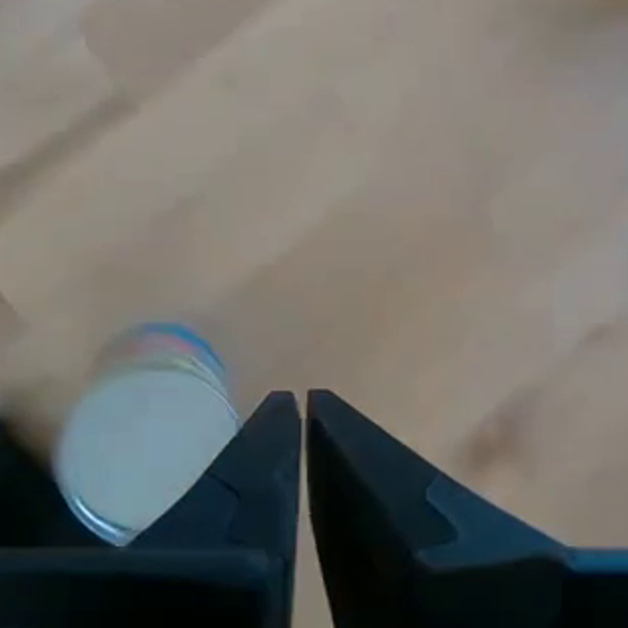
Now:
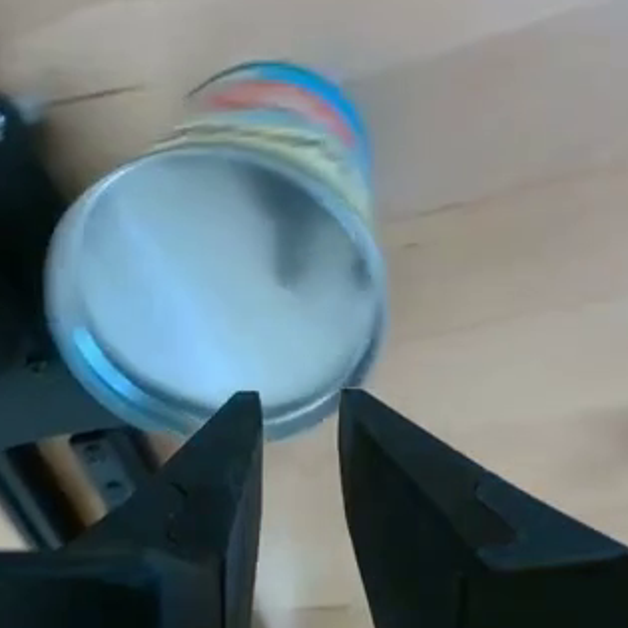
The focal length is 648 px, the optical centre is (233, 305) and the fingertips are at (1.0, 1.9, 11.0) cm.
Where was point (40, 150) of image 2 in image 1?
[8, 437]
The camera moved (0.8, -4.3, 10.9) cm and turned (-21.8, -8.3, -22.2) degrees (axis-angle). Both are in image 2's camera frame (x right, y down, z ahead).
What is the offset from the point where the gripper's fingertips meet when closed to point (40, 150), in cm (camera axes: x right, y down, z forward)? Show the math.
Same point in image 1: (8, 437)
Lens distortion: small
Corrected for the turn = (8, 437) rotated by (21.8, 8.3, 22.2) degrees = (120, 117)
Parallax in x = 120 - 40 = 80 px
Pixels from centre = 120 - 233 = -113 px
Depth = (focal length · move right - pixels from centre · move ahead) / parallax = (648 · 0.8 - (-113) · 10.9) / 80 = (518.4 - (-1231.7)) / 80 = 1750.1 / 80 = 21.9 cm
Right of the camera = (x - centre x) · depth / focal length = (40 - 233) · 21.9 / 648 = -6.5 cm
Down from the camera = (y - centre y) · depth / focal length = (150 - 305) · 21.9 / 648 = -5.2 cm
Offset = (right, down, depth) - fingertips = (-6.5, -5.2, 21.9) - (1.0, 1.9, 11.0) = (-7.5, -7.1, 10.9) cm
Between the fingers? no
